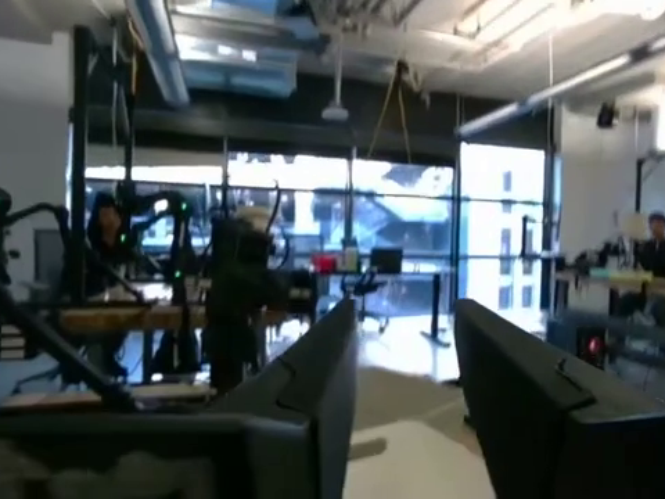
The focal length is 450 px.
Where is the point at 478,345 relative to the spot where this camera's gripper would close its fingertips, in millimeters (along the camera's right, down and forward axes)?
(10, 2, -17)

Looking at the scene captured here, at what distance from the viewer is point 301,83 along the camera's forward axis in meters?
4.74

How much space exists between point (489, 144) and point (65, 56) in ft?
13.03

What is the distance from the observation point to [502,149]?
15.599 ft

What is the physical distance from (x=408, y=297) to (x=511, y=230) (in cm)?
133.4

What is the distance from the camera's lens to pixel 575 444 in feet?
0.19

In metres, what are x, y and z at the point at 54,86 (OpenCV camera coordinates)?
(-2.142, -1.264, 3.670)

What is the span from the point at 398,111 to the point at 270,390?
5.01m

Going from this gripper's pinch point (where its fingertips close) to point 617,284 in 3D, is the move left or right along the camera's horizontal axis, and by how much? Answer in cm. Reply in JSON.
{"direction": "right", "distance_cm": 204.4}

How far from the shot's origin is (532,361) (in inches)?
2.89

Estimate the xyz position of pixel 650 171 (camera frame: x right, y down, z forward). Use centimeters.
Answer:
(282.8, -69.8, 372.8)

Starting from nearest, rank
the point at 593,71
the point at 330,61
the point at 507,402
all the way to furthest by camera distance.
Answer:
the point at 507,402 < the point at 593,71 < the point at 330,61

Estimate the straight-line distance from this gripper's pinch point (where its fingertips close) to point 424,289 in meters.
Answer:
4.74

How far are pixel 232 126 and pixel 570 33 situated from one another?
3.27m

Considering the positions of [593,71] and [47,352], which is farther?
[593,71]

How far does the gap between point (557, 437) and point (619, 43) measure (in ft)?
15.45

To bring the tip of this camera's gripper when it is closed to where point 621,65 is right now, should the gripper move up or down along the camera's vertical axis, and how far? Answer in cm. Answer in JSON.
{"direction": "up", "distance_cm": 158.4}

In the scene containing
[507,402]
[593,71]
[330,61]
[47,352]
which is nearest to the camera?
[507,402]

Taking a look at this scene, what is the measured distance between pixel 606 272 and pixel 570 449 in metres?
3.95

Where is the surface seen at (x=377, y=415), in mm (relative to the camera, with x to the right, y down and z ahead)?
(71, 255, 691)

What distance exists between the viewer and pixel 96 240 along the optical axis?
1995mm

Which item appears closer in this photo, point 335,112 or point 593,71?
point 593,71

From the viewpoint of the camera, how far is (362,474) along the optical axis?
0.49m

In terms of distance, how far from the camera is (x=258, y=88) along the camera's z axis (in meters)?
4.68

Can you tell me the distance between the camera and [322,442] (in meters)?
0.06

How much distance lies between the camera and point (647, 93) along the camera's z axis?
12.405 ft

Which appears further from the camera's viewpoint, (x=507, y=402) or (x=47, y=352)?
(x=47, y=352)
